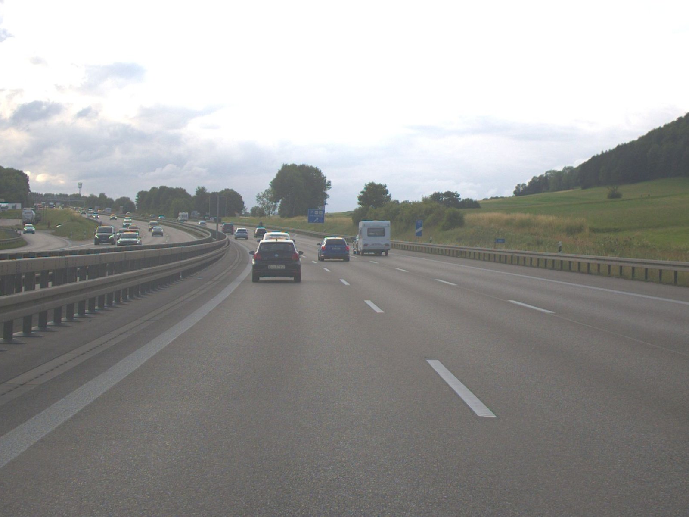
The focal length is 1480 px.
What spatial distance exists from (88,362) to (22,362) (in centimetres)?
87

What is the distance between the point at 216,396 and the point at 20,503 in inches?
240

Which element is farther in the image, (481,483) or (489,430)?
(489,430)

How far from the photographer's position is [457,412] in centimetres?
1358

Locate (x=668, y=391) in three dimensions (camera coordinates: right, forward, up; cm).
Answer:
(342, 1564, -140)

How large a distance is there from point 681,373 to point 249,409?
621cm

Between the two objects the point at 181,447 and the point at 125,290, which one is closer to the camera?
the point at 181,447

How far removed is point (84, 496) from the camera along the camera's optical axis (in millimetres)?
8994

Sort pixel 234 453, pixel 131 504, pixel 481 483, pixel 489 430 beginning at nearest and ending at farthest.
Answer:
pixel 131 504 → pixel 481 483 → pixel 234 453 → pixel 489 430

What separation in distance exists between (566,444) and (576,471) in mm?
1426

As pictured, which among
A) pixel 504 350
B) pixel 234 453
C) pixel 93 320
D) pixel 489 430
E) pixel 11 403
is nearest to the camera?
pixel 234 453

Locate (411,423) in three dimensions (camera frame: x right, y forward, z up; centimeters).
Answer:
(58, 1278, -142)

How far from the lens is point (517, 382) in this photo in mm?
16492

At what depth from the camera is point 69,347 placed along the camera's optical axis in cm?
2075

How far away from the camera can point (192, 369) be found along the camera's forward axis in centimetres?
1803

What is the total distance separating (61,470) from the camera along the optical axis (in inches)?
392

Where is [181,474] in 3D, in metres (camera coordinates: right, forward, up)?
(-1.09, 9.87, -1.44)

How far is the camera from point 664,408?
1403 cm

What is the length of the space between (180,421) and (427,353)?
27.2 feet

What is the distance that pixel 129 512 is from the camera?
8523 mm

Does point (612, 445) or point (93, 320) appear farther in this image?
point (93, 320)

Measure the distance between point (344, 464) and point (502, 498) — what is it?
1.58m

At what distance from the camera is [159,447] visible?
11.1 meters
